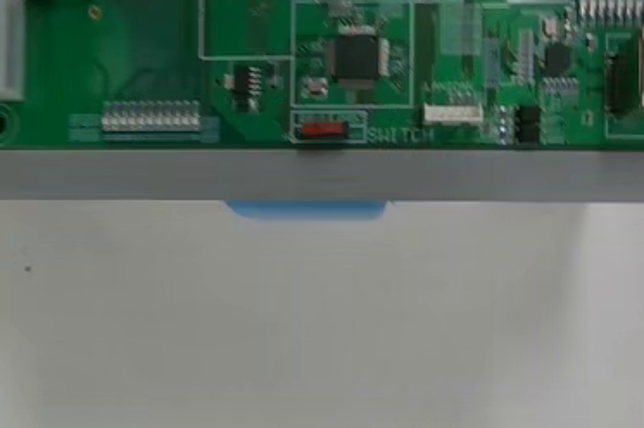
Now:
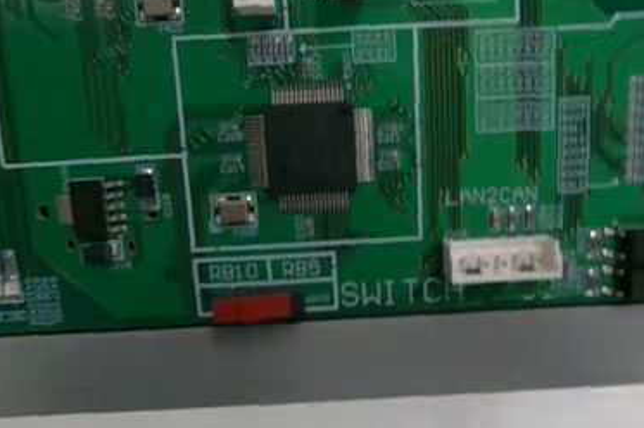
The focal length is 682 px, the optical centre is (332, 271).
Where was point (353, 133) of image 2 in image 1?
[378, 50]
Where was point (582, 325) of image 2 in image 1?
[498, 160]
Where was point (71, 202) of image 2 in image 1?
[233, 77]
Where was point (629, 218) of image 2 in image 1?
[521, 101]
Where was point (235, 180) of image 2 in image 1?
[317, 71]
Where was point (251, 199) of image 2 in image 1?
[324, 81]
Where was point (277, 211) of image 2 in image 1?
[337, 88]
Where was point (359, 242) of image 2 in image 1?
[378, 107]
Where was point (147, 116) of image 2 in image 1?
[276, 37]
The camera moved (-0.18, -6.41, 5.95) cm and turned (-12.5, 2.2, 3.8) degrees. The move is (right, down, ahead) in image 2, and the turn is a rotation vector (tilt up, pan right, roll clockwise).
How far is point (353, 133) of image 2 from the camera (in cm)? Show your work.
Match in image 1: (378, 50)
Lens distortion: small
With the camera's turn undone = (378, 50) rotated by (12.5, -2.2, -3.8) degrees = (334, -131)
Parallax in y = -131 - 133 = -264 px
Pixels from centre = -131 - 271 = -402 px
Depth = (focal length · move down - pixels from centre · move ahead) / parallax = (682 · (-6.41) - (-402) · 5.95) / (-264) = (-4371.62 - (-2391.9)) / (-264) = -1979.72 / (-264) = 7.5 cm
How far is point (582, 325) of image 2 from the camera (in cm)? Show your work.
Match in image 1: (498, 160)
Lens distortion: small
With the camera's turn undone = (498, 160) rotated by (12.5, -2.2, -3.8) degrees = (467, -10)
Parallax in y = -10 - 325 = -335 px
Pixels from centre = -10 - 271 = -281 px
Depth = (focal length · move down - pixels from centre · move ahead) / parallax = (682 · (-6.41) - (-281) · 5.95) / (-335) = (-4371.62 - (-1671.95)) / (-335) = -2699.67 / (-335) = 8.1 cm
